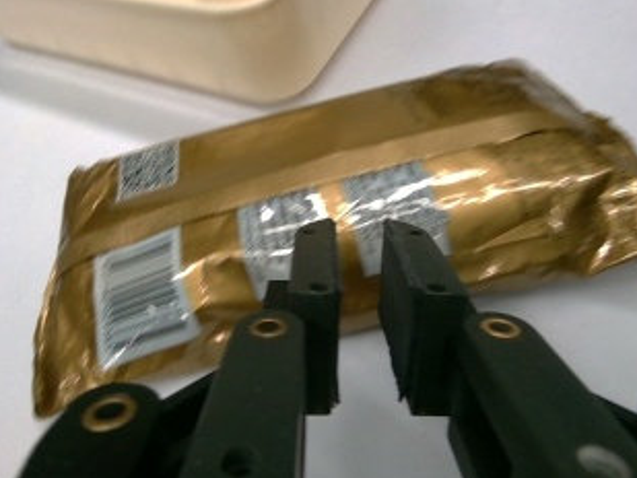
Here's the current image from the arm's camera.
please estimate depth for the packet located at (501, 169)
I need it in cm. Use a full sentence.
The packet located at (501, 169) sits 12.4 cm from the camera.

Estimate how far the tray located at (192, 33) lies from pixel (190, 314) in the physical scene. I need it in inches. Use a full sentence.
Pixel (190, 314) and the tray located at (192, 33) are 4.2 in apart.

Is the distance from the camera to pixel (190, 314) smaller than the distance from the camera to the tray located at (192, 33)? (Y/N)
Y.

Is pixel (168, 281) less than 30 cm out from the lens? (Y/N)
Y.

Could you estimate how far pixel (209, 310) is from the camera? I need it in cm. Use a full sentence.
Looking through the camera, pixel (209, 310) is about 12.2 cm away.

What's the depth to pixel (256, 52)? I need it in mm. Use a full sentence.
The camera sees pixel (256, 52) at a depth of 162 mm.

